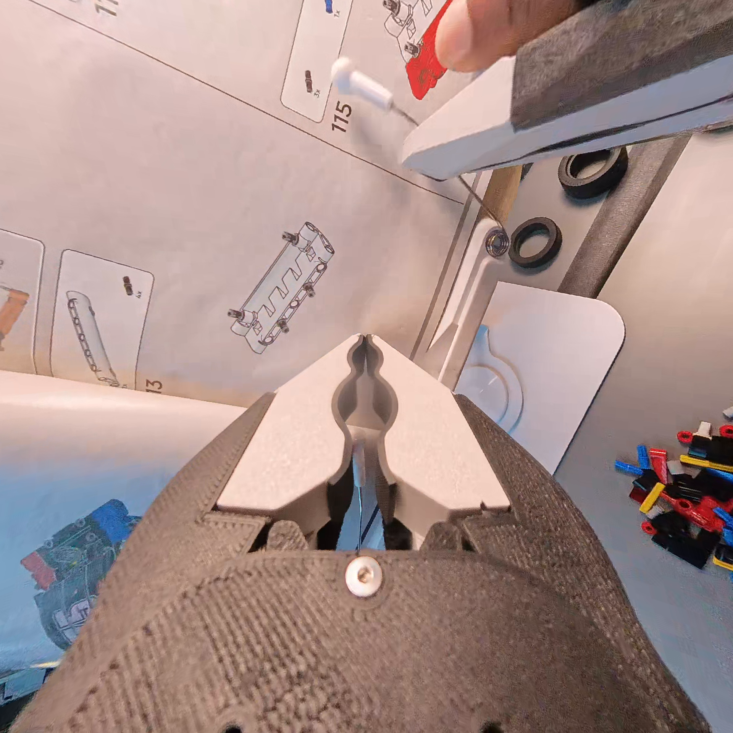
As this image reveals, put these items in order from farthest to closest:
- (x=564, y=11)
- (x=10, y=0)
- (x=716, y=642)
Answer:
(x=716, y=642) → (x=10, y=0) → (x=564, y=11)

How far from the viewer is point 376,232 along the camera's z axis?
13.7 centimetres

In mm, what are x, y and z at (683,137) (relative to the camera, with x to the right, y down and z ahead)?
(226, -163, 219)

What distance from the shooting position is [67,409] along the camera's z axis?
0.110 m

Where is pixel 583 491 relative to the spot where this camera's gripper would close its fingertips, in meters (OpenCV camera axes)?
(0.169, 0.112, 0.088)

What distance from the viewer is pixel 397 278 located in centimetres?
14.5

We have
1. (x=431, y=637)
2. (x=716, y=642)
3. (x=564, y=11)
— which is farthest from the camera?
(x=716, y=642)

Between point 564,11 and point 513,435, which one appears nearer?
point 564,11

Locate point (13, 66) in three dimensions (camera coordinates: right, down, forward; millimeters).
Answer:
(-112, -95, 97)

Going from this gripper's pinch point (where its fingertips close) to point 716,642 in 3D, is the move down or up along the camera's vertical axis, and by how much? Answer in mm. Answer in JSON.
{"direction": "down", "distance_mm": 179}

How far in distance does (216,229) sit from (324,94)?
0.067 metres

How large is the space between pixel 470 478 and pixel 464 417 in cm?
2.1

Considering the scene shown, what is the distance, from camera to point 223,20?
0.355ft

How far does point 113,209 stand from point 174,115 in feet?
0.132

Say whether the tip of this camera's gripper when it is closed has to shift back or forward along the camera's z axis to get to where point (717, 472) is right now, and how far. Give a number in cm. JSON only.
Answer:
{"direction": "forward", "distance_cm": 3.5}

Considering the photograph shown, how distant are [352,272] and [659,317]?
9.00 inches

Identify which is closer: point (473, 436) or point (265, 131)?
point (473, 436)

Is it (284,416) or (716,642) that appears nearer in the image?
(284,416)

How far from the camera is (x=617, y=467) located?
222mm

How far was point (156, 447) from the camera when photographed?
115mm

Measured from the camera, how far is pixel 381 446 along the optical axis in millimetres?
79

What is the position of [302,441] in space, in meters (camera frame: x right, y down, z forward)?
(-0.017, 0.019, 0.079)

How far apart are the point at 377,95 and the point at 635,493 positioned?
28.4 cm

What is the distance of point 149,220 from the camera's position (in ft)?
0.378

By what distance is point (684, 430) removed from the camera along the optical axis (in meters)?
0.203

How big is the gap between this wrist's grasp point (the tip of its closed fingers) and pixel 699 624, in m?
0.271

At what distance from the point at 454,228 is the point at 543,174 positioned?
8.81 inches
